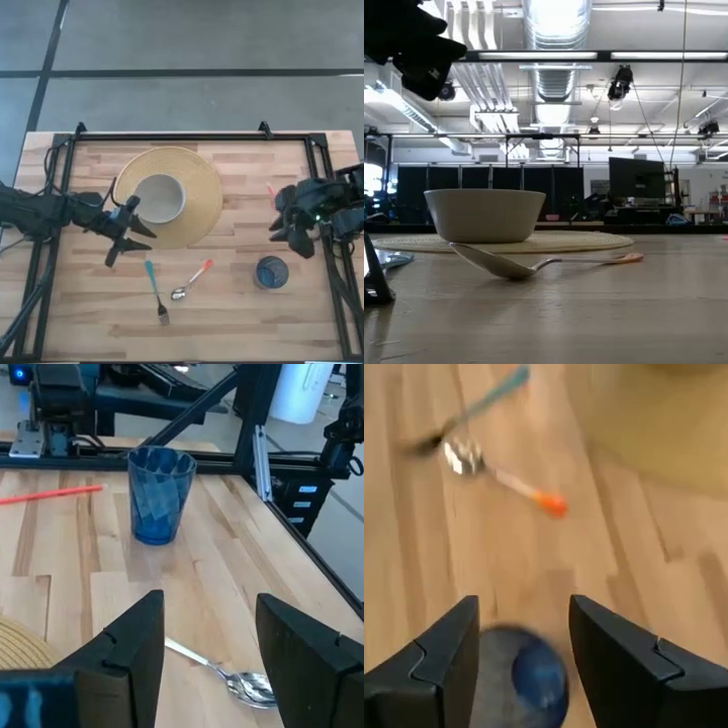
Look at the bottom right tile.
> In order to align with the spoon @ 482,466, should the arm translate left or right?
Looks like left.
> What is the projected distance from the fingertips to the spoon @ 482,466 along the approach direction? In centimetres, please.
The spoon @ 482,466: 34.1 cm.
